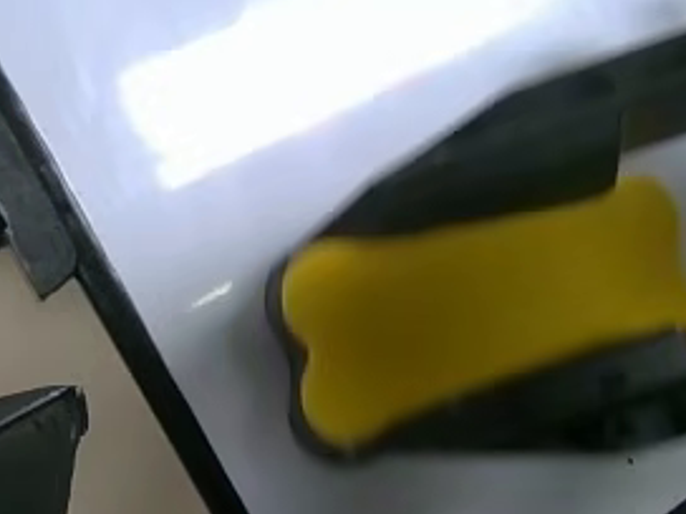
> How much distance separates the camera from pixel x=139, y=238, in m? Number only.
0.14
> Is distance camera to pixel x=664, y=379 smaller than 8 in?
yes
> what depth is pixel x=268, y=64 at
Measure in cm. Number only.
15
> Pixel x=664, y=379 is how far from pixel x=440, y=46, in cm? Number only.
6
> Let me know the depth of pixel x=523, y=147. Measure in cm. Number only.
14
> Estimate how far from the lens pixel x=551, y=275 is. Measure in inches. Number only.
6
